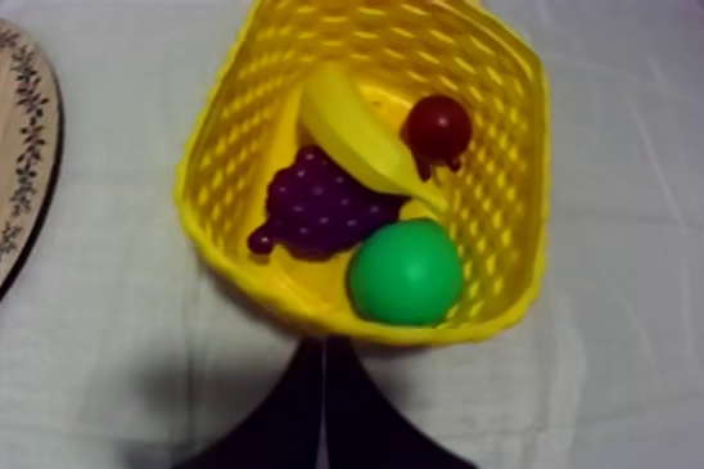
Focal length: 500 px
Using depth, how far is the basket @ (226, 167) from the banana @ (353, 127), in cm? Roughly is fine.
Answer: approx. 7 cm
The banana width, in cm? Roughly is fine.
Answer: approx. 3 cm
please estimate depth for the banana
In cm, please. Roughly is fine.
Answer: approx. 26 cm
